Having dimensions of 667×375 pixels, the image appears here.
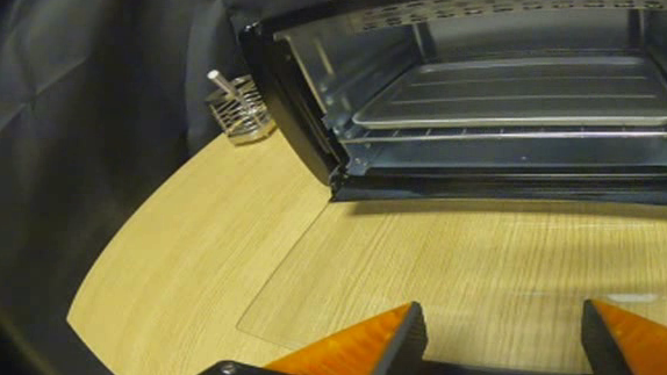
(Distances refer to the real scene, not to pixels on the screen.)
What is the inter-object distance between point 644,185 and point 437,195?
0.14 metres

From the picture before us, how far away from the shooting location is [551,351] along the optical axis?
0.491ft

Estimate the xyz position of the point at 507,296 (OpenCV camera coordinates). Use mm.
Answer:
(92, 72, 189)

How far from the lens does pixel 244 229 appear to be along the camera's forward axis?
1.258 ft

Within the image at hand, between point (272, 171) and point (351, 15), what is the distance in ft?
0.95

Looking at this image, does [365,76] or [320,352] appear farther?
[365,76]

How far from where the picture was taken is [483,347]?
172 millimetres

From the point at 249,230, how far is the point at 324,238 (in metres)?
0.11

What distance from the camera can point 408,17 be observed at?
18.9cm

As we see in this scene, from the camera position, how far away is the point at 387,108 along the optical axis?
0.31 metres

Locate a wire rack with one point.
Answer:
(522, 132)

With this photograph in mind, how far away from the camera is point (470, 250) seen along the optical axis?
0.23 m

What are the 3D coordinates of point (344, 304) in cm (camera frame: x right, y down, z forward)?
(0.2, 8.7, 24.4)

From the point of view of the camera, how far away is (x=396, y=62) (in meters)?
0.38

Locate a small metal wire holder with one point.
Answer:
(238,109)

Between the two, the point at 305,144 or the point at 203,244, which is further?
the point at 203,244

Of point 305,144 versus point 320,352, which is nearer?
point 320,352

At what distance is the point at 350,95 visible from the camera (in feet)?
0.99

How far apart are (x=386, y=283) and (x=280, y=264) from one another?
0.347ft
